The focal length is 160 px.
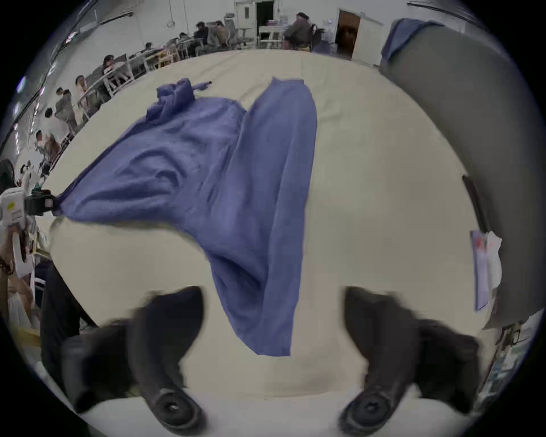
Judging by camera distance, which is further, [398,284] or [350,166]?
[350,166]

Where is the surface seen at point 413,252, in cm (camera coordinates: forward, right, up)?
(15.4, 18.2, -4.4)

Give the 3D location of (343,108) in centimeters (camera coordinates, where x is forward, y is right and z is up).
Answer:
(28.2, 15.7, 24.4)

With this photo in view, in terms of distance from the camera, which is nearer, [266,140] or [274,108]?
[266,140]

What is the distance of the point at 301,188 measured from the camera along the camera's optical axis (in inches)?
7.39

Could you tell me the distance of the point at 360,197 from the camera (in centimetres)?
18.5

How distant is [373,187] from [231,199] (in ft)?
0.62

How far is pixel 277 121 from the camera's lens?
9.63 inches

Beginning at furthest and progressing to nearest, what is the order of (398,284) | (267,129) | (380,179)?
1. (267,129)
2. (380,179)
3. (398,284)

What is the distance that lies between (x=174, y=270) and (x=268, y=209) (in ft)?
0.47

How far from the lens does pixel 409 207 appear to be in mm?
182

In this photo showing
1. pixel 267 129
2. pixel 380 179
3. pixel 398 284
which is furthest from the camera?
pixel 267 129

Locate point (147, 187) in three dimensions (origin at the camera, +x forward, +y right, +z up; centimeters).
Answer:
(19.8, -19.4, 4.9)

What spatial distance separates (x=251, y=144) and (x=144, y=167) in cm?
19.1

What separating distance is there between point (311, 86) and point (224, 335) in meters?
0.54

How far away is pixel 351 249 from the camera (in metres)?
0.16

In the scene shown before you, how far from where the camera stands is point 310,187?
189 mm

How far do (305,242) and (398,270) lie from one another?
0.12 meters

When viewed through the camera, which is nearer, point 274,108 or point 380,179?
point 380,179

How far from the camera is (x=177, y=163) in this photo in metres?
0.21

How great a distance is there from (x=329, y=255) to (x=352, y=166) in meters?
0.14

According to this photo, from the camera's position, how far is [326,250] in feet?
0.52

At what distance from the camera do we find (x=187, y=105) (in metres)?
0.28
